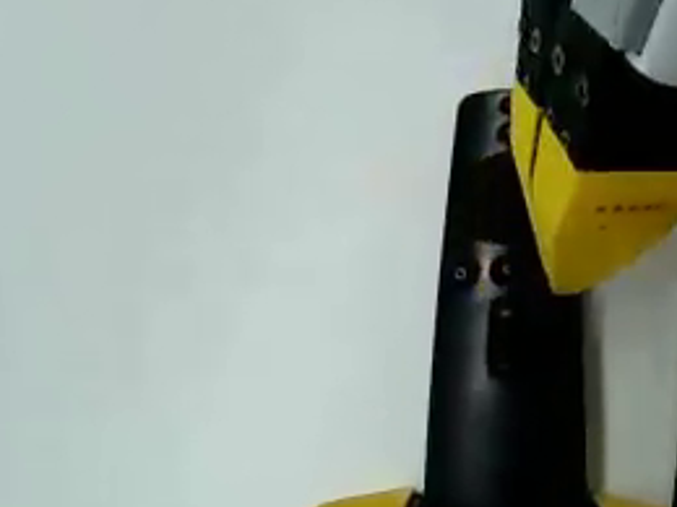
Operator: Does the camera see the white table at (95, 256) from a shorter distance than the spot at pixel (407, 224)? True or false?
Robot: False
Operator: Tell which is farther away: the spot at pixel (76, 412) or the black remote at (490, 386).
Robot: The spot at pixel (76, 412)
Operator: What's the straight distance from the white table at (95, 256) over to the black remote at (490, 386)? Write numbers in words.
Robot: Six inches
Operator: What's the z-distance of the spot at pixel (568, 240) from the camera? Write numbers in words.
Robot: Four inches
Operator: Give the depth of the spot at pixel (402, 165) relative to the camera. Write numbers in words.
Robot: Seven inches
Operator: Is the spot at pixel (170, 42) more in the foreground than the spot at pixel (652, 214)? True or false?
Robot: False
